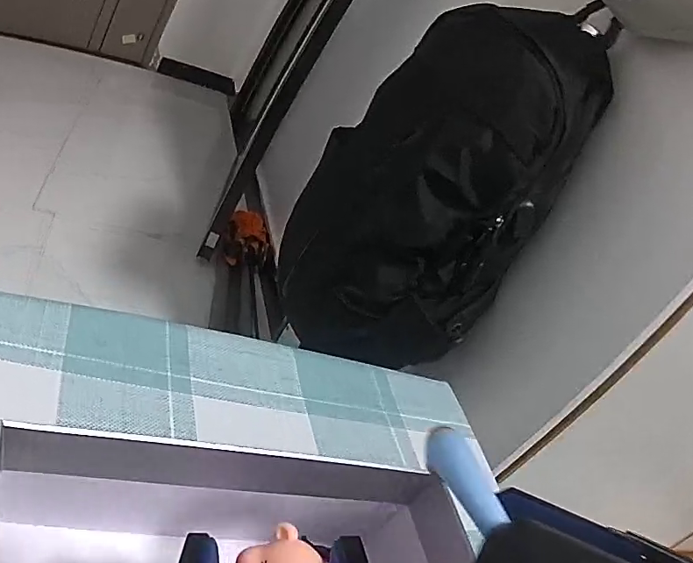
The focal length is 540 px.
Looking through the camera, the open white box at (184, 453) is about 167 mm away.
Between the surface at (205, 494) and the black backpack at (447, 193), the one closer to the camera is the surface at (205, 494).
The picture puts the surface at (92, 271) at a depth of 952 mm.
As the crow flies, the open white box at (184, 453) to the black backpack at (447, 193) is 374 mm.
